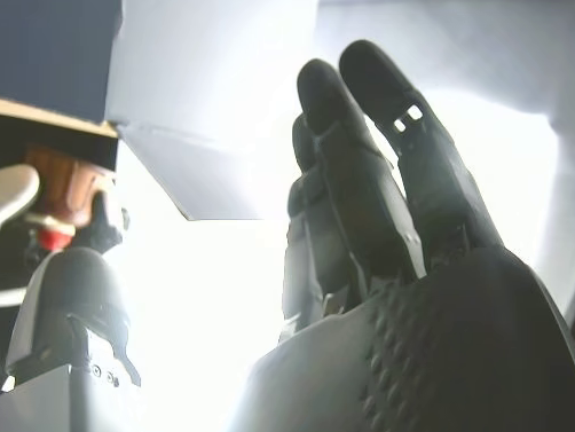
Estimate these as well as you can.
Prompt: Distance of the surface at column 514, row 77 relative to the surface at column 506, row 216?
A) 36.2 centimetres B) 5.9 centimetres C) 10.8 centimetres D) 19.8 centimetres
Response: C)

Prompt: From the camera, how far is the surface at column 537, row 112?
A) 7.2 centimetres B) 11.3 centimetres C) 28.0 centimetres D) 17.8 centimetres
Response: C)

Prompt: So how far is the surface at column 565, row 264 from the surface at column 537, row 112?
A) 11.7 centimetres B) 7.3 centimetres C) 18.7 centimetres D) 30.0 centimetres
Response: A)

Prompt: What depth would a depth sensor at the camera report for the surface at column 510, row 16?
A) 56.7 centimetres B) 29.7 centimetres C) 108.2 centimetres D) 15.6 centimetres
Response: B)

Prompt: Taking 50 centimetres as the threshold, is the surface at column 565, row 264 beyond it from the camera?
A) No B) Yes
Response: A)

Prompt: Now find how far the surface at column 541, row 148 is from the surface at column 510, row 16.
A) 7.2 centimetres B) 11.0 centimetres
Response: B)

